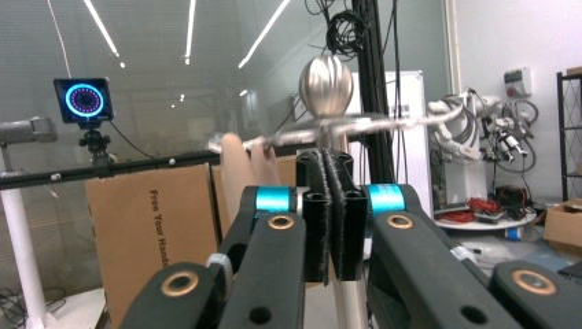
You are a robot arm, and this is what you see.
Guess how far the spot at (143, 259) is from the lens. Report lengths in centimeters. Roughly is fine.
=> Depth: 168 cm.
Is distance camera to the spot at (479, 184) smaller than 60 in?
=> no
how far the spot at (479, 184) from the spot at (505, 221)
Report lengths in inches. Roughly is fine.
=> It comes to 15 in.
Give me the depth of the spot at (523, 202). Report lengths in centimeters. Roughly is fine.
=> 256 cm or so.
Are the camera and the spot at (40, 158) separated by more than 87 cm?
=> yes
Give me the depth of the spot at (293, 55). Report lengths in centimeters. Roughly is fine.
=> It's about 292 cm away.
